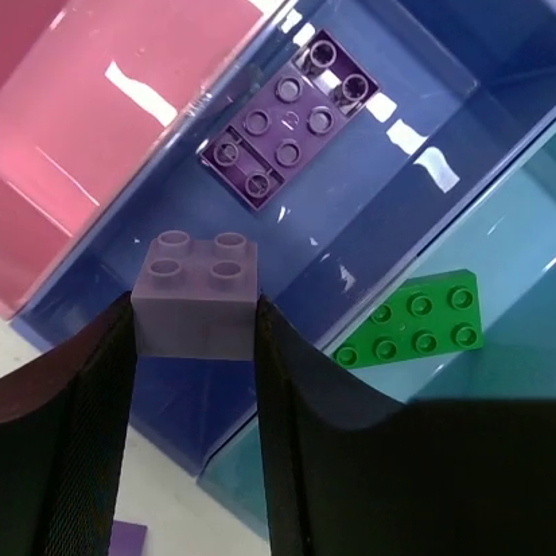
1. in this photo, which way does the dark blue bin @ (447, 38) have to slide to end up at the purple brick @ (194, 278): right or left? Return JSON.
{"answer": "left"}
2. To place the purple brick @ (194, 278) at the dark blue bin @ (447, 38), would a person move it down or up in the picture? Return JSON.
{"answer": "up"}
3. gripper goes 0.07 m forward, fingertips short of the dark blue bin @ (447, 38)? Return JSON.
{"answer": true}
